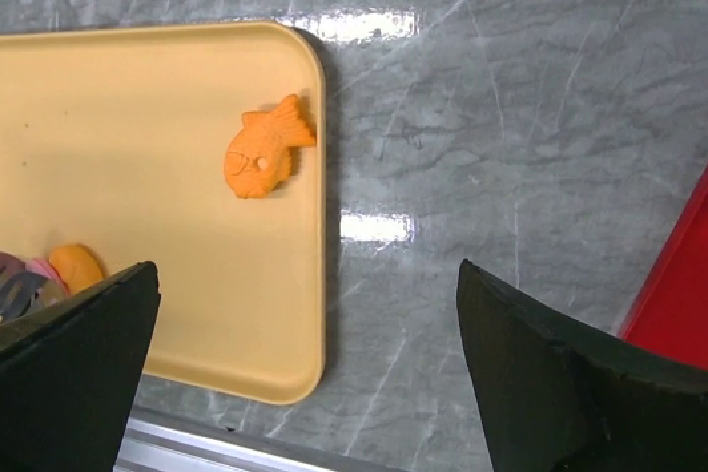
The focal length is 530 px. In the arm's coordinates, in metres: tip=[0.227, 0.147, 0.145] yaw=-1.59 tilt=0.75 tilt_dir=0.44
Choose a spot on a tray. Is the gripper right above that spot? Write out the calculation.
Tray: pixel (80, 136)
Spot straight below the gripper: (414, 195)
Error right in the image ≈ -0.220 m
Error up in the image ≈ 0.025 m
Image right, in the arm's axes = (cos(yaw), sin(yaw)) = (cos(-1.59), sin(-1.59)) = (-0.019, -1.000)
Image up, in the arm's axes = (-sin(yaw), cos(yaw)) = (1.000, -0.019)
Move = error right × image right + error up × image up = -0.220 × (-0.019, -1.000) + 0.025 × (1.000, -0.019) = (0.029, 0.220) m
Goal = tip + move = (0.227, 0.147) + (0.029, 0.220) = (0.256, 0.367) m
Distance to move = √(0.029² + 0.220²) = 0.222 m
Lined up (within 0.02 m)? 0.222 ≥ 0.02, so no
